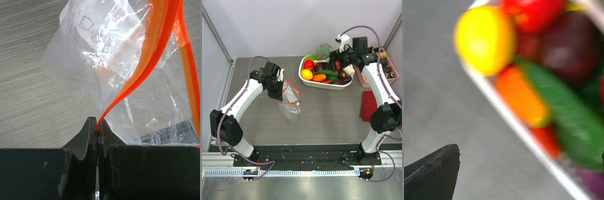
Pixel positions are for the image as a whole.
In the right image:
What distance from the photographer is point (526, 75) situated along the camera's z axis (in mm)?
285

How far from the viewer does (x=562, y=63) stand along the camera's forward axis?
28.0 centimetres

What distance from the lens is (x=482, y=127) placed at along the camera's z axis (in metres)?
0.42

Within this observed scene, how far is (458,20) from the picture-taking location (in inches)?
18.32

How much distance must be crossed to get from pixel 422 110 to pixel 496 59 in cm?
19.8

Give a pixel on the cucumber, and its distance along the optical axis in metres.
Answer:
[570, 116], 0.251 metres

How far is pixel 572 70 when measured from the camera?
11.02 inches

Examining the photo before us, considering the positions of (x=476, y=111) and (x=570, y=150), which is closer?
(x=570, y=150)

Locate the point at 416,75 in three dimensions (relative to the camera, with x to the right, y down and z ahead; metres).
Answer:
(-0.143, -0.039, 0.465)

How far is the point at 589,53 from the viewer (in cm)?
28.1

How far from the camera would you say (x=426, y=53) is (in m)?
0.47

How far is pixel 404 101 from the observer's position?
461mm

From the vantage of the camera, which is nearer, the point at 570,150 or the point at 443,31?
the point at 570,150

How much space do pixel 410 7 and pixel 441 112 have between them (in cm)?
19.4

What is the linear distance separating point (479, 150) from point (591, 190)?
187 millimetres

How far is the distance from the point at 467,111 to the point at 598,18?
24.5 centimetres

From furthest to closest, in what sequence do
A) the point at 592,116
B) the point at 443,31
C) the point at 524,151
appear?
1. the point at 443,31
2. the point at 524,151
3. the point at 592,116

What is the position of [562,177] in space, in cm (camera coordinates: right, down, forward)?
(6.7, 9.0, 30.2)
